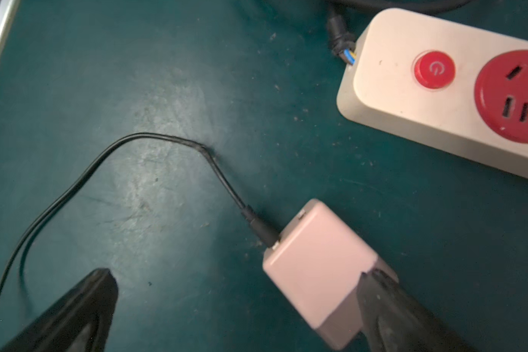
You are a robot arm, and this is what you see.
If the end effector wanted to touch the power strip, how should it shift along each of its own axes? I need it in inches.
Answer:
right by 4.4 in / up by 2.1 in / forward by 2.0 in
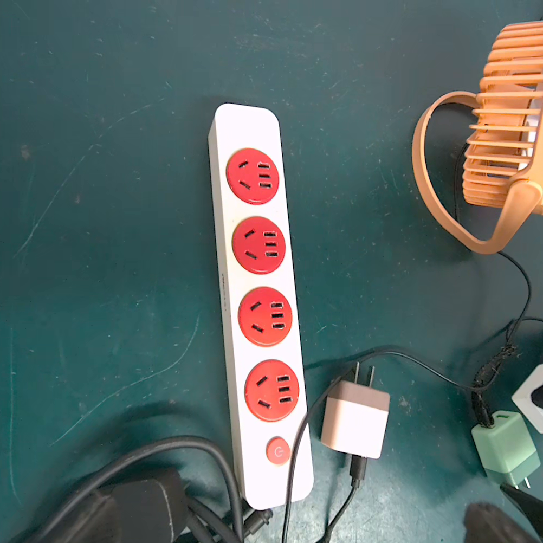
If the end effector wanted to touch the orange desk fan, how should it shift along each of its own axes? I need it in inches.
Answer:
right by 6.4 in / up by 4.6 in / forward by 8.5 in
